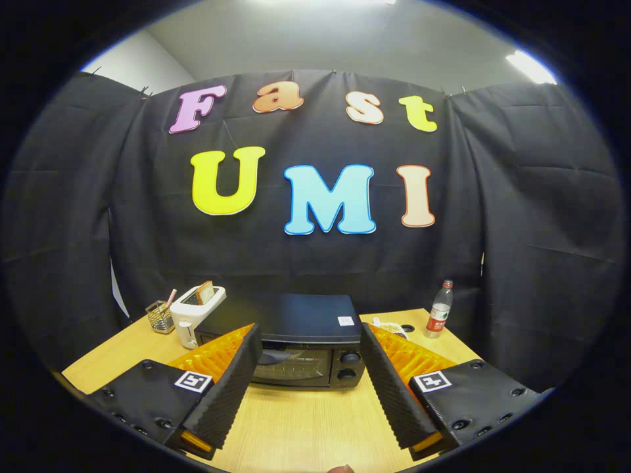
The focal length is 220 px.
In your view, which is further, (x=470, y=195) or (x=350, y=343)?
(x=470, y=195)

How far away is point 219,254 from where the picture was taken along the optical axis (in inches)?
32.16

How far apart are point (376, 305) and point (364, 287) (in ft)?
0.386

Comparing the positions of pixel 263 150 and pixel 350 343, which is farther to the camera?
pixel 263 150

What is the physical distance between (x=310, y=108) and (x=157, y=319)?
1154mm

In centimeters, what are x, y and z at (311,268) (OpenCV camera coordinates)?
(-1.7, 14.5, 85.0)

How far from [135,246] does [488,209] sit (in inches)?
64.07

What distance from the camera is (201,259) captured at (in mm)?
809

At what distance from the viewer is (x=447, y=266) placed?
0.843 m

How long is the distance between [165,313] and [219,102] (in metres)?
1.098

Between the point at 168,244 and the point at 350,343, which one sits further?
the point at 168,244

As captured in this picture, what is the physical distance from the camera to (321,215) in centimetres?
84.7

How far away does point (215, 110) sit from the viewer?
0.803 m

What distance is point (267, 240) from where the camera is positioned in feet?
2.736

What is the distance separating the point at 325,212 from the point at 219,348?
776mm

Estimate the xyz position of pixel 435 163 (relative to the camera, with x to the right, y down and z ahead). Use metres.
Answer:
(0.567, -0.402, 0.857)

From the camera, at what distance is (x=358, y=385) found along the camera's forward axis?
349 millimetres

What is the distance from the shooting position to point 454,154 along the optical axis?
2.728 ft

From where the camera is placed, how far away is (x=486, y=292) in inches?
26.68

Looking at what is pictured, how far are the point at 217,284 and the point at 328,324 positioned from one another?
61.4 centimetres

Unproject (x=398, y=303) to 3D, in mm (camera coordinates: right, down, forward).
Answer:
(377, 343, 881)
